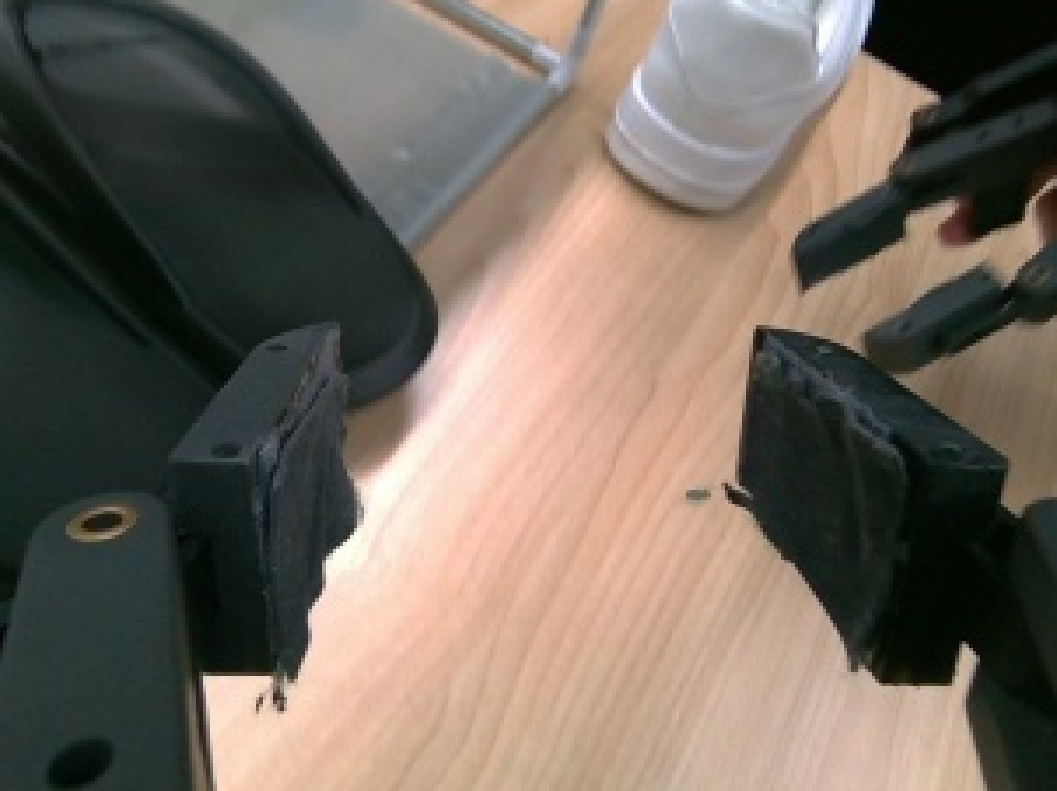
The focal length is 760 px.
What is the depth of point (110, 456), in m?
0.23
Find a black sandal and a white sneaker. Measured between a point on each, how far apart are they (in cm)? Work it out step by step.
Black sandal: pixel (96, 85), depth ≈ 30.4 cm
White sneaker: pixel (754, 47), depth ≈ 31.9 cm
Gap in the image plane ≈ 27.1 cm
Depth gap = 31.9 − 30.4 = 1.5 cm
Total distance = √(gap in the image plane² + depth gap²) = √(27.1² + 1.5²) = 27.1 cm
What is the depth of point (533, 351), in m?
0.33
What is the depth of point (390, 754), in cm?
23.7
